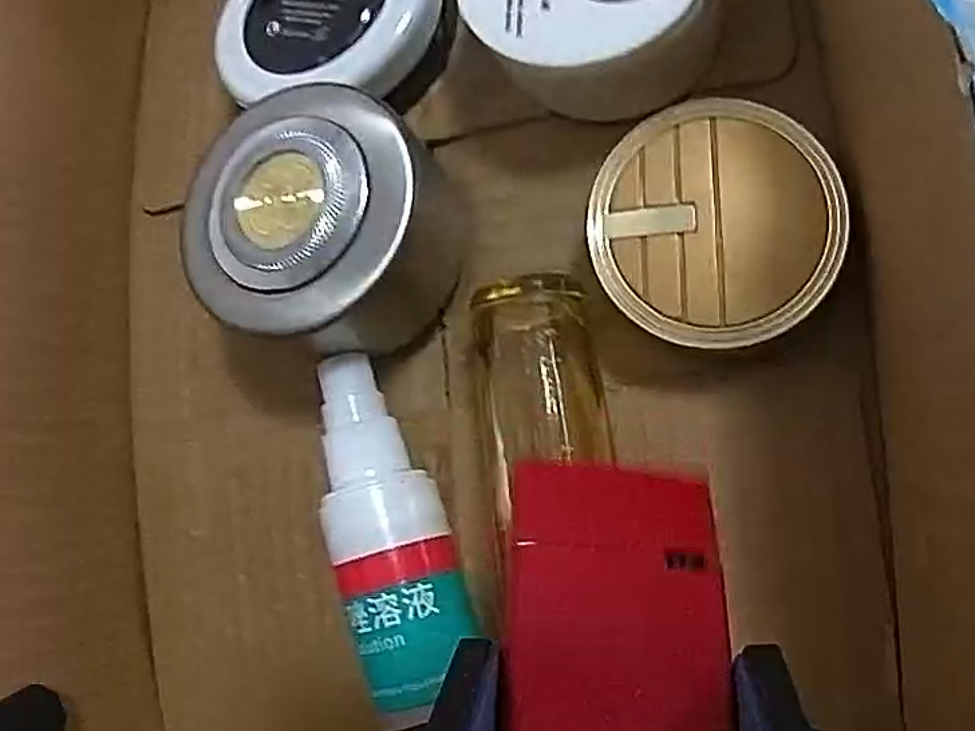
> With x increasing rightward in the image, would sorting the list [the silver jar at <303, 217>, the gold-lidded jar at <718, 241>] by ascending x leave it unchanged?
yes
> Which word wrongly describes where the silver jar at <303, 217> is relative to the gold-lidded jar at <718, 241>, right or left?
right
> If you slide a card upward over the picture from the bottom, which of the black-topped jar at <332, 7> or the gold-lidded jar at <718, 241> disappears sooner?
the gold-lidded jar
